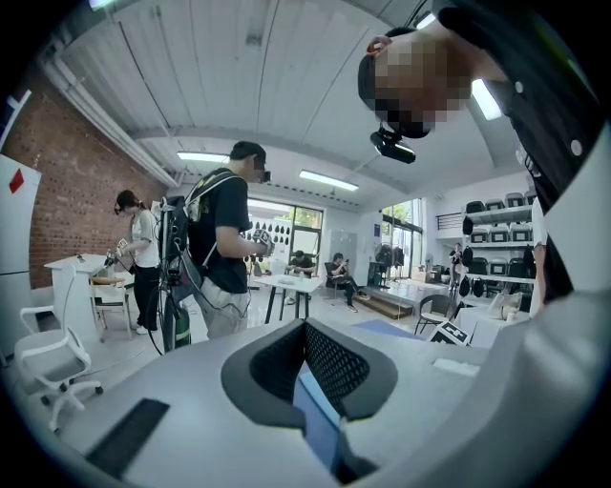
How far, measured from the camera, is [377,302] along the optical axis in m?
3.272

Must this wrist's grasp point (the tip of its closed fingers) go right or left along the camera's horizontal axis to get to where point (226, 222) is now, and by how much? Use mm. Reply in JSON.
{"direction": "left", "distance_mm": 333}

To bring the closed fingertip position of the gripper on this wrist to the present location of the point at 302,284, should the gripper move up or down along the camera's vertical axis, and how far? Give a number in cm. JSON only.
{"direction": "down", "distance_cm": 43.1}

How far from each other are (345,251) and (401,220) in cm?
363.2

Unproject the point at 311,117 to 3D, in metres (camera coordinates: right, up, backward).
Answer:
(0.066, 1.746, -1.577)

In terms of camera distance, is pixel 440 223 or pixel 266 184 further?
pixel 440 223

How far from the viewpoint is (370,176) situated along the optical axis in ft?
8.611

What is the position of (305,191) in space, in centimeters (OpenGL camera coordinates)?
(-5.4, 165.8, -419.7)

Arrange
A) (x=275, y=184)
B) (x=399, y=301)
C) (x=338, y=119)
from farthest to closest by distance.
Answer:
(x=275, y=184) > (x=399, y=301) > (x=338, y=119)

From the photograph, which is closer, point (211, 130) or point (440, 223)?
point (211, 130)

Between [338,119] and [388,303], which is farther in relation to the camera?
[388,303]

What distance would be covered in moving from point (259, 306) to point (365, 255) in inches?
137.08

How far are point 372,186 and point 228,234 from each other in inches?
146.79

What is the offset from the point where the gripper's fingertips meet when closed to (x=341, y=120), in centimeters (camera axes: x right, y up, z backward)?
(46.1, 176.5, -146.1)

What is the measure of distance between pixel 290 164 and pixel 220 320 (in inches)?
121.94

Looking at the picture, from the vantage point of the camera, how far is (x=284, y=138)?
79.91 inches

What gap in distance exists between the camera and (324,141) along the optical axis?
203.9 cm

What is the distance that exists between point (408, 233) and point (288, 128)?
658.1 centimetres

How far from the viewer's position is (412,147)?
1.730 meters

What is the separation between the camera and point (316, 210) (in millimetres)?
4778

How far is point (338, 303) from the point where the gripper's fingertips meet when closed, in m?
3.617

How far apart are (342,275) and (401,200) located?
98.74 inches

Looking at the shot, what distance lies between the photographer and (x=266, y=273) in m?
4.178

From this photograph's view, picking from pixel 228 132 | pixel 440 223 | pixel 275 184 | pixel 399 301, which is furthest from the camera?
pixel 440 223

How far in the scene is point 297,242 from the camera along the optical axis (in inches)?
182.16

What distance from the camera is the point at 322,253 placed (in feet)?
15.360

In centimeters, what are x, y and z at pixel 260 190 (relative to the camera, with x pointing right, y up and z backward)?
(-133.1, 159.2, -385.7)
